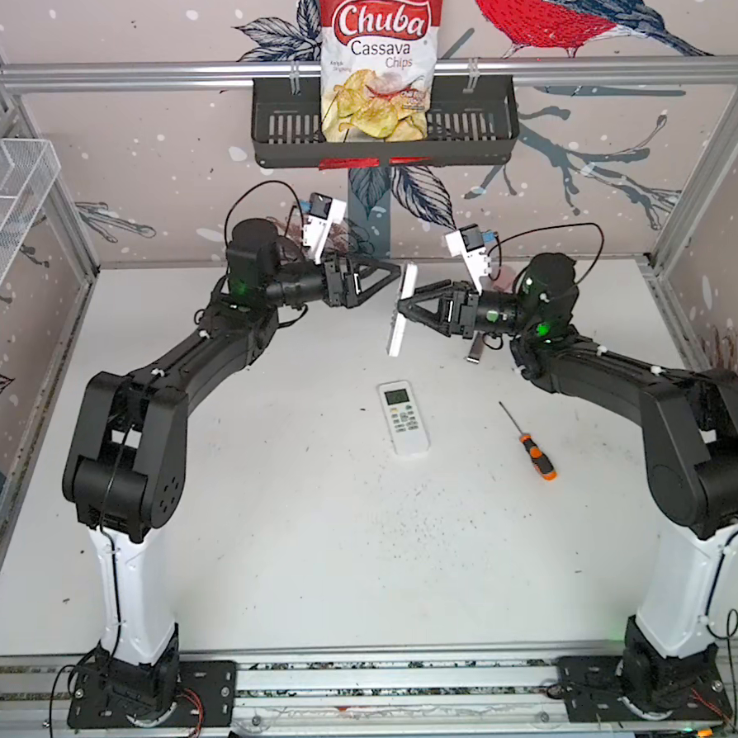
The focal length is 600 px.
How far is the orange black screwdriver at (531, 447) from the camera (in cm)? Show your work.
Opposite edges: (510, 413), (552, 481)
True span ≈ 12.6 cm
Span in pixels = sqrt((552 - 510)^2 + (481 - 413)^2) = 80 px
Distance = focal length * true span / span in pixels = 600 * 12.6 / 80 = 94.5 cm
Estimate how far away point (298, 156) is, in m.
0.940
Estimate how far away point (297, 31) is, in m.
0.937
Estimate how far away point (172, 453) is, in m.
0.538
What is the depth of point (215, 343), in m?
0.659
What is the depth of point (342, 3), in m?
0.832
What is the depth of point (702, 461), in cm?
52.7
